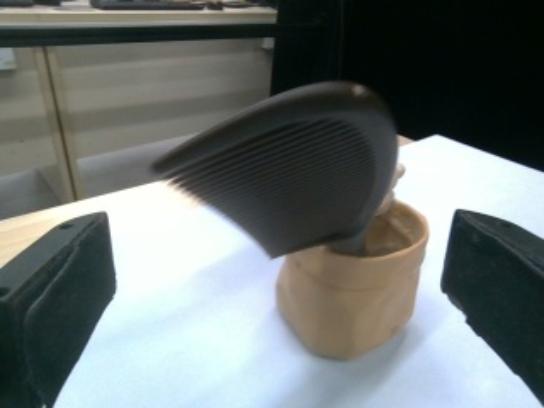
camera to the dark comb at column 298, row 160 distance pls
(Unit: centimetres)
Roughly 8.7 centimetres from the viewpoint.
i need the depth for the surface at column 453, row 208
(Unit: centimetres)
Looks like 38.3 centimetres.
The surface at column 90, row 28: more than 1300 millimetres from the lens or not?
nope
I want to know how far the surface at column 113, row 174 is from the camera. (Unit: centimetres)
150.2 centimetres, roughly.
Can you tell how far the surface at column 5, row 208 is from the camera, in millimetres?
1318 millimetres from the camera.
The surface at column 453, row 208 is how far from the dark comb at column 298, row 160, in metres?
The distance is about 0.344 metres.
